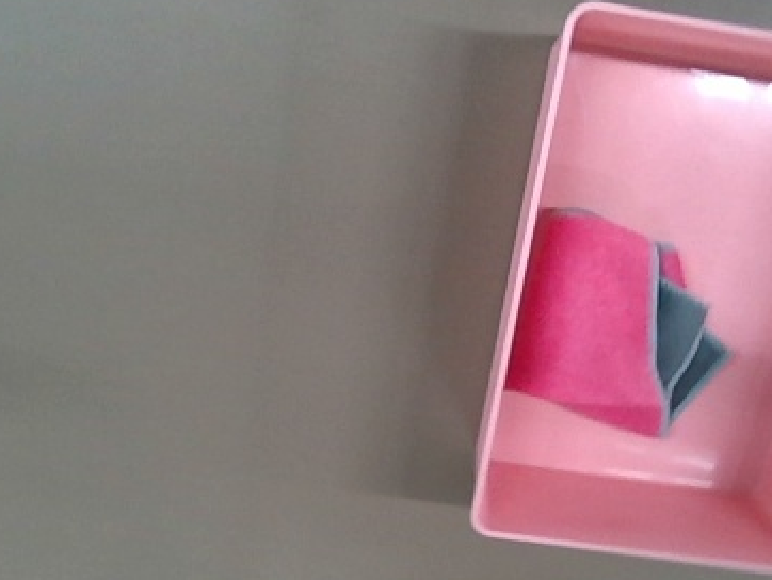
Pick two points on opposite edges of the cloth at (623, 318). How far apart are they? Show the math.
True size ≈ 13.0 cm
Edges: (588, 418), (651, 241)
Apparent size = √((651 - 588)² + (418 - 241)²) = 188 px
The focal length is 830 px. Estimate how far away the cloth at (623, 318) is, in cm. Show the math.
Distance = focal length · true size / apparent size = 830 · 13.0 / 188 = 57.4 cm
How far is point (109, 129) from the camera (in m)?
0.549
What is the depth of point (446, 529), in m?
0.647
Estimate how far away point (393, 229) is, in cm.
57.3
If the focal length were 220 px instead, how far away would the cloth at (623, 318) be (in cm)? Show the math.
Distance = focal length · true size / apparent size = 220 · 13.0 / 188 = 15.2 cm
